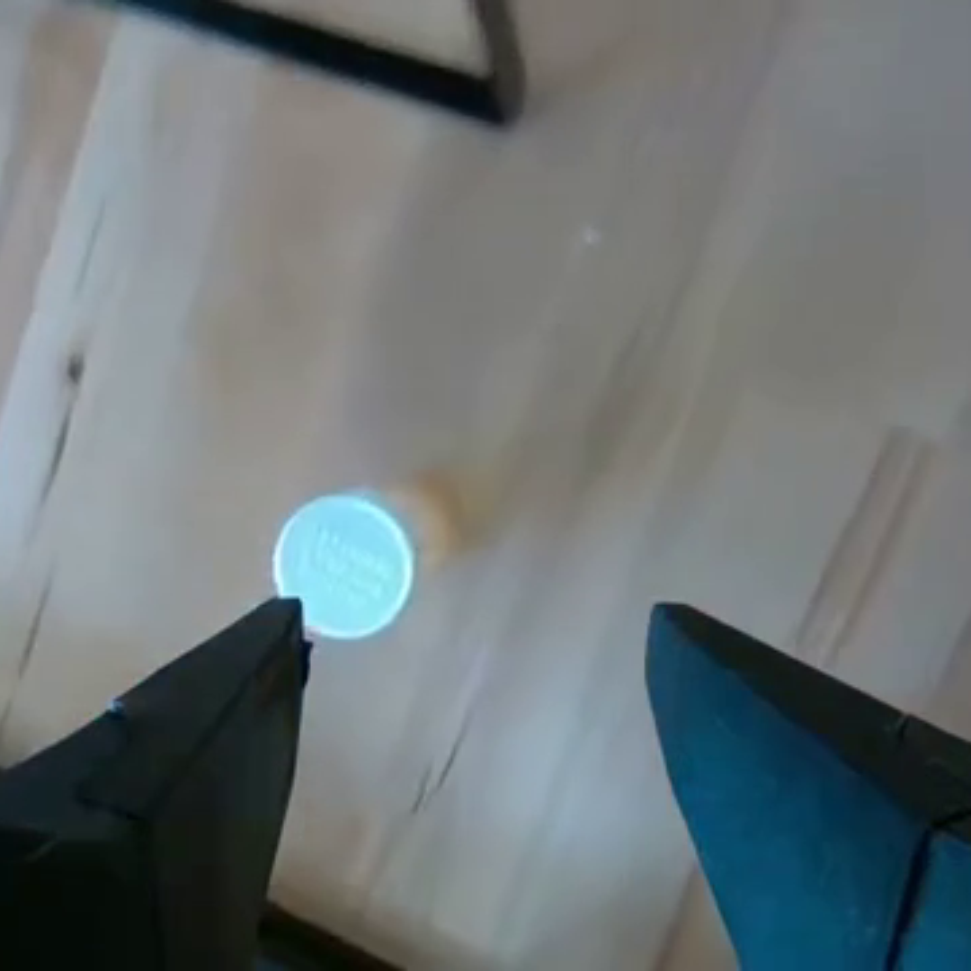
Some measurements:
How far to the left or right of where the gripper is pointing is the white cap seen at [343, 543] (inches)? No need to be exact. 1 left
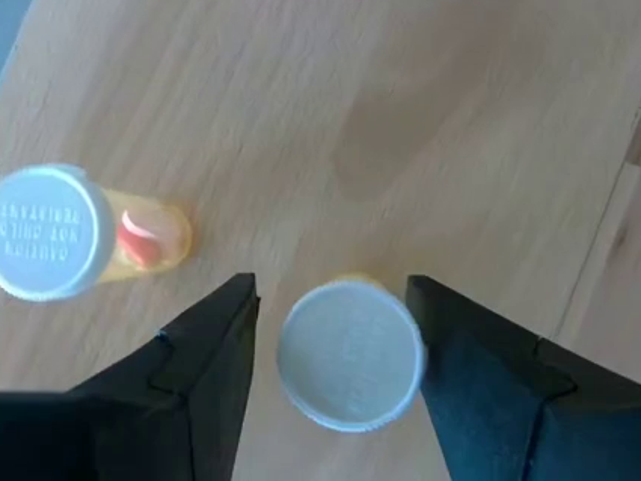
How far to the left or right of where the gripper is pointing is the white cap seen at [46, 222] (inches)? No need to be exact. 2 left
